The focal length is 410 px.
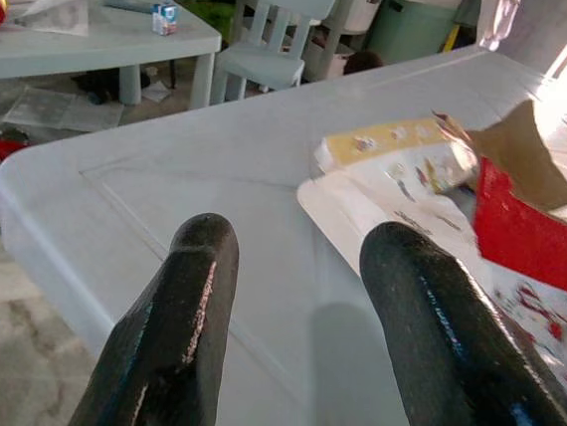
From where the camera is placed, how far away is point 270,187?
225 mm

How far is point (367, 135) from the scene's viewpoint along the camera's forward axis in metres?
0.23

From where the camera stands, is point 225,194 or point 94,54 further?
point 94,54

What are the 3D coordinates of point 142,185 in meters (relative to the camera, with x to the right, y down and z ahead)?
(-0.069, -0.014, 0.196)

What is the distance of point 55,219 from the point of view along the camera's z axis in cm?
16.5

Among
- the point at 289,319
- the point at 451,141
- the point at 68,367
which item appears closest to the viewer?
the point at 289,319

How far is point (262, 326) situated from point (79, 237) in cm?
8.3

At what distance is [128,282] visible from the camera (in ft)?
0.51

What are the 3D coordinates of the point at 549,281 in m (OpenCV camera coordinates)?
(0.133, 0.034, 0.206)

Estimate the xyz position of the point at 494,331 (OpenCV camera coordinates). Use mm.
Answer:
(32, 18, 63)

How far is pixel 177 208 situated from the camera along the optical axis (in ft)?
0.63

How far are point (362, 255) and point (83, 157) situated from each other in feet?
0.51

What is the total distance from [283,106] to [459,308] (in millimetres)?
259

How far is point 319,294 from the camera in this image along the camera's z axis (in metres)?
0.18

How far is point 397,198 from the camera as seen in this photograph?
213 mm

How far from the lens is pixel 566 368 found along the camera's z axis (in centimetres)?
17.3

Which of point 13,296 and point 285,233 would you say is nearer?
point 285,233

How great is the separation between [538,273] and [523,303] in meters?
0.02

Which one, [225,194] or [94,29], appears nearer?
[225,194]

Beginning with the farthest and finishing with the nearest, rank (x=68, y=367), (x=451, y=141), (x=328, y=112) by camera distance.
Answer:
(x=68, y=367)
(x=328, y=112)
(x=451, y=141)

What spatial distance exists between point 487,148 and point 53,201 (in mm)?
301

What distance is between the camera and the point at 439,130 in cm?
24.8

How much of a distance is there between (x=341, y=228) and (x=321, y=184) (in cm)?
3.0
